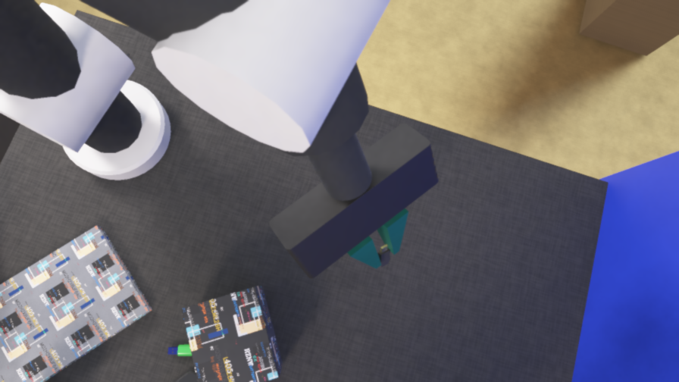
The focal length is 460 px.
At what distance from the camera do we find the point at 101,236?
0.568m

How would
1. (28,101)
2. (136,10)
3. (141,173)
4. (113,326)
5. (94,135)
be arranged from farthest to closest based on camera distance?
(141,173), (113,326), (94,135), (28,101), (136,10)

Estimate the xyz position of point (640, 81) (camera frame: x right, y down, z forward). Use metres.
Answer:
(1.100, -0.400, 1.664)

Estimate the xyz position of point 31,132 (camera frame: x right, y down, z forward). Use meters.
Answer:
(-0.407, -0.078, 0.602)

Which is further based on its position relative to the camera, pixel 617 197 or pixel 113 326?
pixel 617 197

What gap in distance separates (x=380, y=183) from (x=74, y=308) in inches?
16.54

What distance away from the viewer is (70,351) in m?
0.539

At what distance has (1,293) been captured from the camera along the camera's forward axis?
54.6 centimetres

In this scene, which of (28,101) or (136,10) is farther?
(28,101)

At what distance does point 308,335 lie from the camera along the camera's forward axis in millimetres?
577

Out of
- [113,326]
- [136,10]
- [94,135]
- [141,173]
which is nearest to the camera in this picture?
[136,10]

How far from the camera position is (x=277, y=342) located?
573 millimetres

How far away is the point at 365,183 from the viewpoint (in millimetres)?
364

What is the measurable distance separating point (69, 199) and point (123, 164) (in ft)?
0.307

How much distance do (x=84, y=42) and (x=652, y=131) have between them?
1815mm

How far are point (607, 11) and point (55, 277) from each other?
1.741 metres

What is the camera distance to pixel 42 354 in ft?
1.759

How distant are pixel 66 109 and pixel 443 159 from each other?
0.455 m

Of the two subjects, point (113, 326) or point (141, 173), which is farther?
point (141, 173)

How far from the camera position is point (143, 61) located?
633mm

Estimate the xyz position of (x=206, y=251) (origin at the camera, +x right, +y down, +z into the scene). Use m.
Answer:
(-0.172, 0.078, 0.588)

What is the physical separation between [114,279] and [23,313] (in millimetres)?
109

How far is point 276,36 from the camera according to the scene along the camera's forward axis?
0.716 ft
